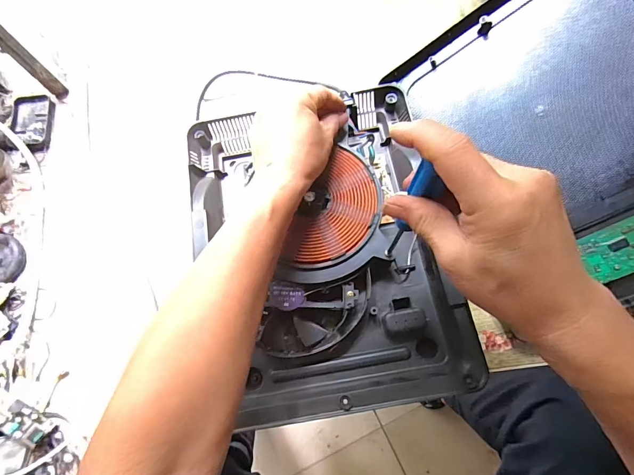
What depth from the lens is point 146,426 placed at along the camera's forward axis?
20.9 centimetres

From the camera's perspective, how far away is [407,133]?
0.224 m

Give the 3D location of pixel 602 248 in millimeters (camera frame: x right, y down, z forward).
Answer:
(280, 11, 358)

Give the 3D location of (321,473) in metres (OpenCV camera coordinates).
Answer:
(0.010, 0.501, 0.776)

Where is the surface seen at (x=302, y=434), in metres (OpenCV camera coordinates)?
(-0.031, 0.432, 0.801)

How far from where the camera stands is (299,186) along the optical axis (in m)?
0.332

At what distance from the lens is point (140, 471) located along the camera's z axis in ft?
0.658

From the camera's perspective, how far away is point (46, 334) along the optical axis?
0.900 meters

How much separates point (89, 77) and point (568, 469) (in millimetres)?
1431

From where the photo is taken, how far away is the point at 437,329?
382 millimetres

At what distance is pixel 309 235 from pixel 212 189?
14.7cm

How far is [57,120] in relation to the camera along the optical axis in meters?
1.068

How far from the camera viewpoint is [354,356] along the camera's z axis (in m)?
0.387

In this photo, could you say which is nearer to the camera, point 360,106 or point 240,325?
point 240,325

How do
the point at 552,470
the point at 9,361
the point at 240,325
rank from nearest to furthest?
the point at 240,325 < the point at 552,470 < the point at 9,361

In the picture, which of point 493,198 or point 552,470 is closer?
point 493,198

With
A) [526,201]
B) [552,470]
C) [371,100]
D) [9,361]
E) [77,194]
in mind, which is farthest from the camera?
[77,194]

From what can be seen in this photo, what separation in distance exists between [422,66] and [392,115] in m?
0.076

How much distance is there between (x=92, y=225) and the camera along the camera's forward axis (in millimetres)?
1011

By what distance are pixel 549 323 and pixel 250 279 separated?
19.8cm

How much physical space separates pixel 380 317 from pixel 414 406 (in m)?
0.503

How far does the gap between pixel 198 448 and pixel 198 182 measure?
0.987 ft

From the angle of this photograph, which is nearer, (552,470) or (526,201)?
(526,201)
